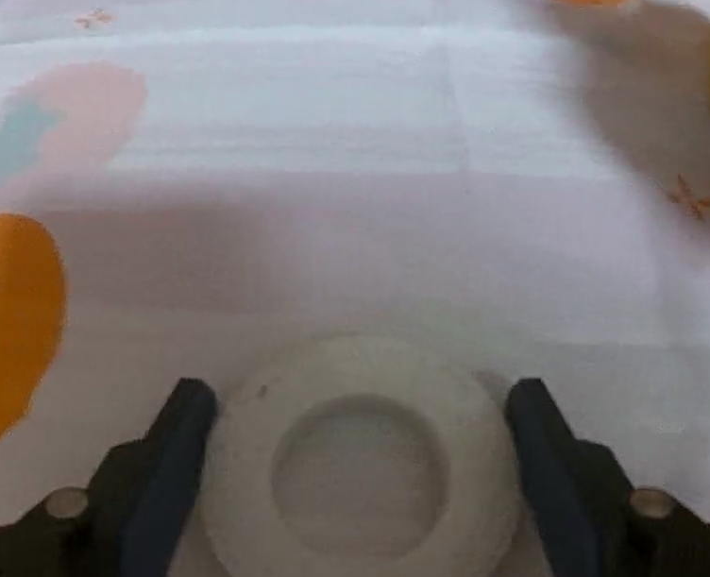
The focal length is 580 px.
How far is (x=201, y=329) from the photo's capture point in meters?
0.144

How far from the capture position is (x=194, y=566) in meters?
0.109

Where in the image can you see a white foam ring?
(363,487)

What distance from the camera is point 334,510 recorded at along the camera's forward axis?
0.117 meters

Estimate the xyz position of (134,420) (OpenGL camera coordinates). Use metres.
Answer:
(-0.052, -0.032, -0.129)

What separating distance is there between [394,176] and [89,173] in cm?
10.2

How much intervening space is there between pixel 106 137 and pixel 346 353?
0.126 metres

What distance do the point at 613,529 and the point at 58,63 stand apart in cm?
26.1

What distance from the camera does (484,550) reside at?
0.104 m

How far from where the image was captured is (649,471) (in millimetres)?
120

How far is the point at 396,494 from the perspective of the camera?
0.119 meters

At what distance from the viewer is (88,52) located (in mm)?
223

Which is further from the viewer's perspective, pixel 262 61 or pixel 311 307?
pixel 262 61

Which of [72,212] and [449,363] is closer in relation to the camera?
[449,363]

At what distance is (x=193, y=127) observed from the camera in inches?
7.50

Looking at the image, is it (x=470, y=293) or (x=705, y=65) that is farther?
(x=705, y=65)

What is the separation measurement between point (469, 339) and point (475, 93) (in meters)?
0.104

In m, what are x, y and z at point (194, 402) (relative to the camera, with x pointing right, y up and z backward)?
(-0.032, -0.023, -0.111)
